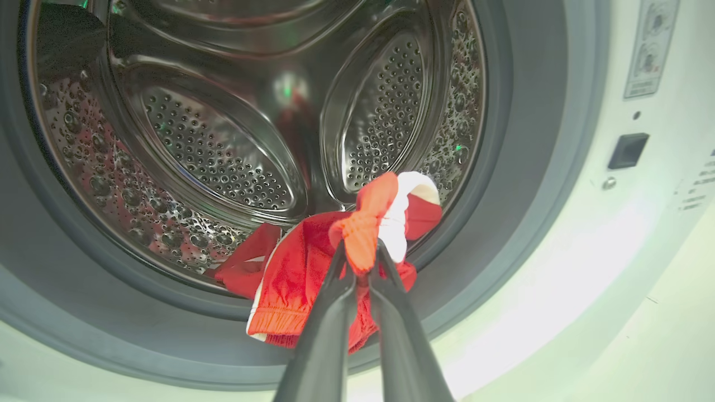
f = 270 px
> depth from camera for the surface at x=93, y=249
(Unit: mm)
173 mm
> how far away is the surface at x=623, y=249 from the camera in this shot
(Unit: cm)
18.9 cm
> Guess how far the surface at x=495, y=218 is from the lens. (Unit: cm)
18.0 cm
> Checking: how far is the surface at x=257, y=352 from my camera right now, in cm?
19.8 cm
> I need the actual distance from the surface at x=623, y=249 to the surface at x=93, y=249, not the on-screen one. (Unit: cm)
36.6 cm
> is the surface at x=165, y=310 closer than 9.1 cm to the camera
no
